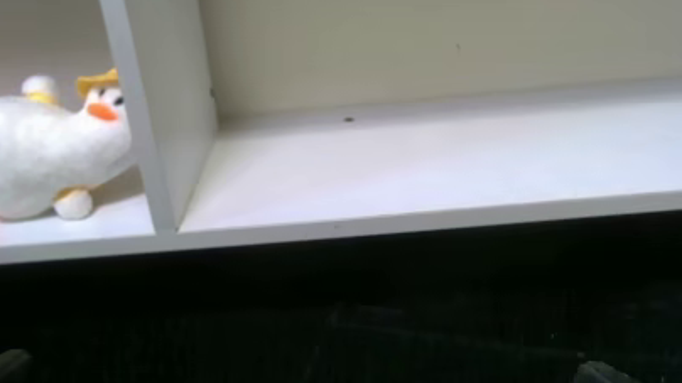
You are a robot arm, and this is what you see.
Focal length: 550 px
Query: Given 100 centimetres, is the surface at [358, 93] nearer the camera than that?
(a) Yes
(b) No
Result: a
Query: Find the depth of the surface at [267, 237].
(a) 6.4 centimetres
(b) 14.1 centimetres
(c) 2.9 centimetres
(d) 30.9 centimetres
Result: d
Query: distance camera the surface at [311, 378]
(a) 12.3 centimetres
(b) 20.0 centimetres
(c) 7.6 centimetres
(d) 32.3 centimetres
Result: d
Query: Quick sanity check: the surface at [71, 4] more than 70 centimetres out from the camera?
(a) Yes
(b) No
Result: b
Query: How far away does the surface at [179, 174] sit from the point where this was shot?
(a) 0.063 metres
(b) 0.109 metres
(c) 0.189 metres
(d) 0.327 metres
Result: d
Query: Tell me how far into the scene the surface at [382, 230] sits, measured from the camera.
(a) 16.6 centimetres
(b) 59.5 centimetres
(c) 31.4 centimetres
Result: c
